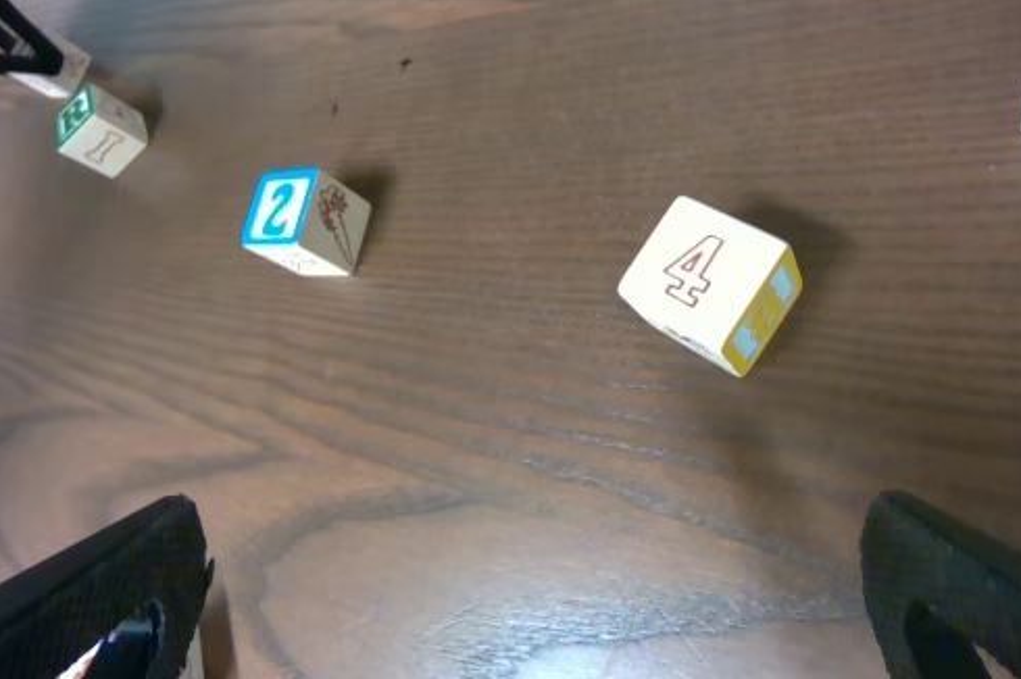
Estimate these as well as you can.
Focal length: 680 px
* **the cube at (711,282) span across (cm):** 4
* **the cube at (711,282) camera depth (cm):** 16
